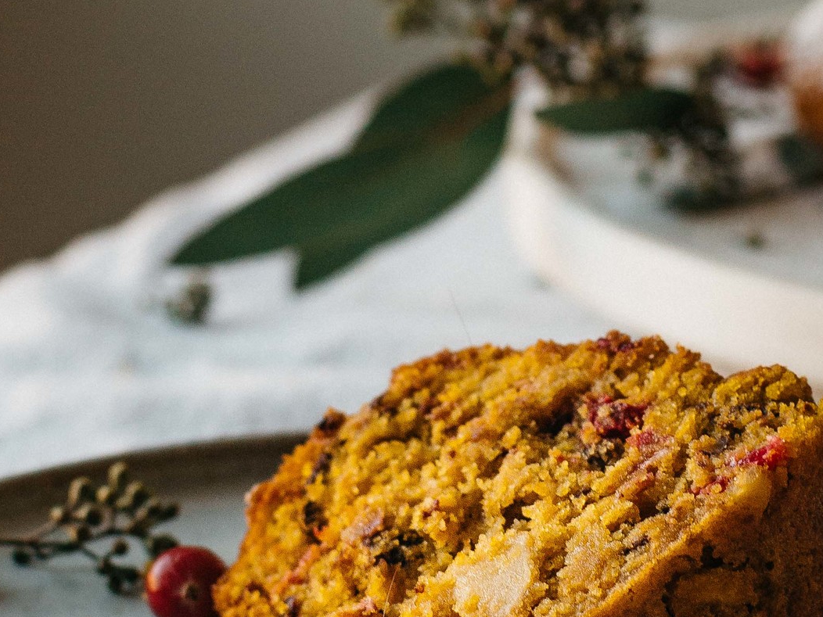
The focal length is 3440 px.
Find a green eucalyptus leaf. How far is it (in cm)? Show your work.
Position in the image: (361, 194)
Opposite edges: (179, 261), (508, 127)
Size in pixels = √((508 - 179)² + (261 - 127)²) = 355 px
Real size ≈ 7.3 cm
Distance = focal length · real size / size in pixels = 3440 · 7.3 / 355 = 70.7 cm
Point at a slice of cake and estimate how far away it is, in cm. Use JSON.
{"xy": [569, 569], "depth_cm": 48.0}
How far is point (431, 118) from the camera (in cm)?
72.9
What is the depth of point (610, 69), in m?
0.74
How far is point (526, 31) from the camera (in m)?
0.74
